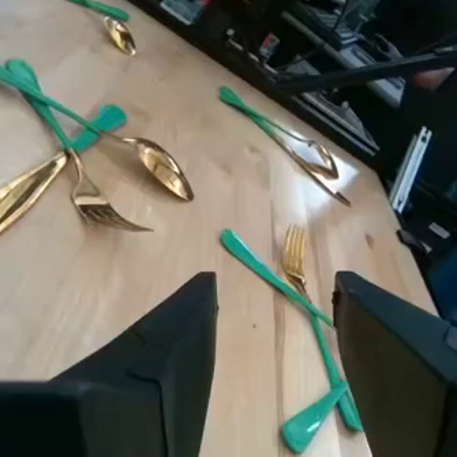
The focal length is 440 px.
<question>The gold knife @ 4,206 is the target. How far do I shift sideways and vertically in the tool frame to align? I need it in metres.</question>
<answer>left: 0.139 / down: 0.024</answer>
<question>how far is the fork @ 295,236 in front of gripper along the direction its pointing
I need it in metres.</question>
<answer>0.291</answer>
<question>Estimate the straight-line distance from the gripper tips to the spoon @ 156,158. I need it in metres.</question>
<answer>0.251</answer>
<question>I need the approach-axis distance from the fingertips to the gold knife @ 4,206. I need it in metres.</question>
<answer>0.136</answer>
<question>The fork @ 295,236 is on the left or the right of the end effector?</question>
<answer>right</answer>
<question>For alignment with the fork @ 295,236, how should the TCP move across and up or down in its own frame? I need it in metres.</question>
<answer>right: 0.046 / down: 0.106</answer>
